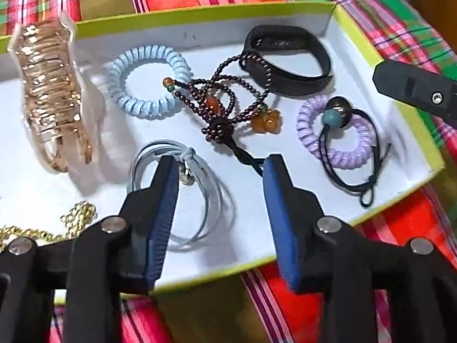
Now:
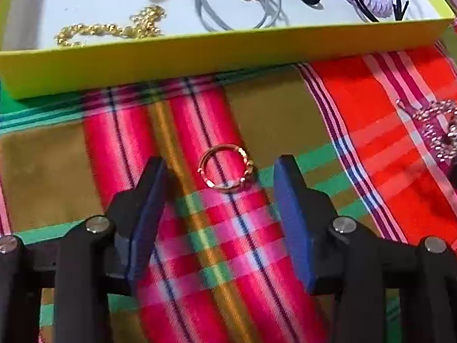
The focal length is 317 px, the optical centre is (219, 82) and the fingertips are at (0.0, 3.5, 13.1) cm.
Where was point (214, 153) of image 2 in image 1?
out of view
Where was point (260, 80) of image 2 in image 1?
[205, 303]
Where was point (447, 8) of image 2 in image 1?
[438, 155]
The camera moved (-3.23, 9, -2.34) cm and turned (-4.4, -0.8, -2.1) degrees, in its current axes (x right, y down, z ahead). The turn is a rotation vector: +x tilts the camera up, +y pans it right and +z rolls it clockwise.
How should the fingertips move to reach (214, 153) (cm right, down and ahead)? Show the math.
In image 1: out of view, so can't triangulate
Depth by eye ~ 13.4 cm
Right of the camera = (x - centre x) * depth / focal length = (214 - 219) * 13.4 / 317 = -0.2 cm
Down from the camera = (y - centre y) * depth / focal length = (153 - 82) * 13.4 / 317 = 3.0 cm
Offset = (right, down, depth) - fingertips = (-0.2, 3.0, 13.4) - (0.0, 3.5, 13.1) = (-0.2, -0.5, 0.3) cm
Between the fingers? yes
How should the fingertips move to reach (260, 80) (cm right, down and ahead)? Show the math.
In image 1: (205, 303)
Lens distortion: too large to triangulate
Depth by eye ~ 15.6 cm
Right of the camera = (x - centre x) * depth / focal length = (260 - 219) * 15.6 / 317 = 2.0 cm
Down from the camera = (y - centre y) * depth / focal length = (80 - 82) * 15.6 / 317 = -0.1 cm
Offset = (right, down, depth) - fingertips = (2.0, -0.1, 15.6) - (0.0, 3.5, 13.1) = (2.0, -3.6, 2.5) cm
Between the fingers? no
